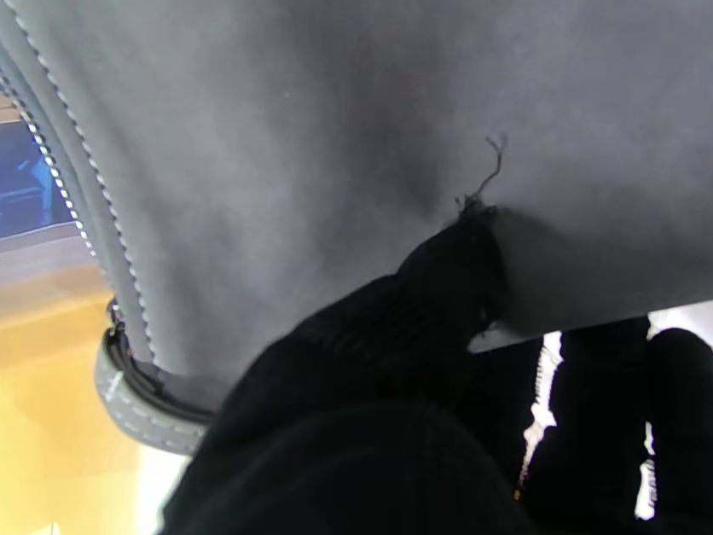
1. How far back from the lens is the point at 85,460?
Roughly 0.458 metres
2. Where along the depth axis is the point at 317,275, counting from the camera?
Roughly 0.142 metres
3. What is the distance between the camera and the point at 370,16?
Roughly 0.126 metres
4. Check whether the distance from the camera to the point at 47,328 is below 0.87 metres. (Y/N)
Y
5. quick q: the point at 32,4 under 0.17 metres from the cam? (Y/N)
Y
